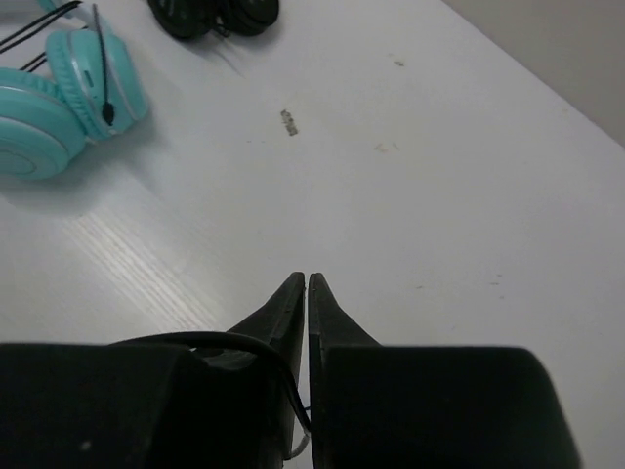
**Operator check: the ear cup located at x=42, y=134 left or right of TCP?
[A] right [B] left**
B

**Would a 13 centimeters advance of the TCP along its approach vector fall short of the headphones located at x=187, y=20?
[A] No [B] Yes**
B

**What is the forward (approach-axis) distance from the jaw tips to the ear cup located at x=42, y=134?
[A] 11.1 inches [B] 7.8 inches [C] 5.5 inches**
C

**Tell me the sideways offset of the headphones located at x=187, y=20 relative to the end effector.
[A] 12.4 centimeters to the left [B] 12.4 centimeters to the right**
A

